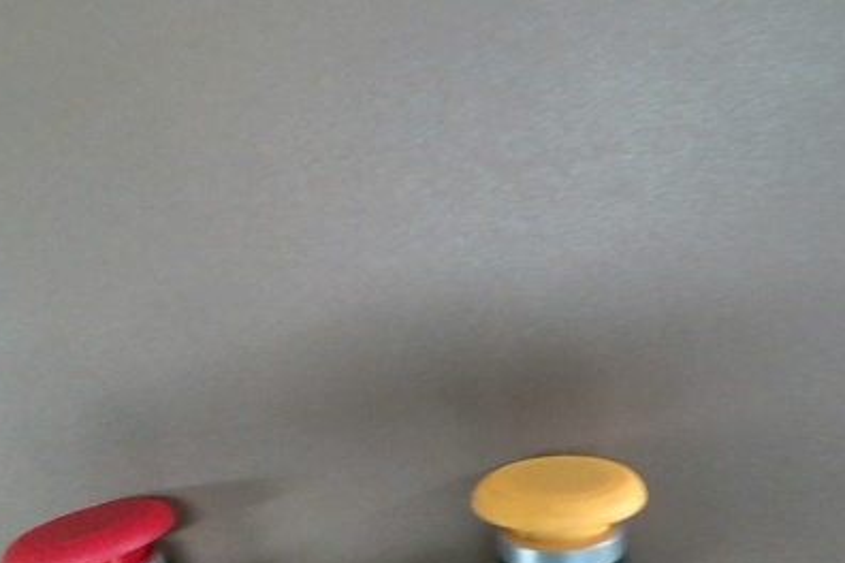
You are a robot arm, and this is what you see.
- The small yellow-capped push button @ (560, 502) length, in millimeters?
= 38
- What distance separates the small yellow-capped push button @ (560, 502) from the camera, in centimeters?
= 18
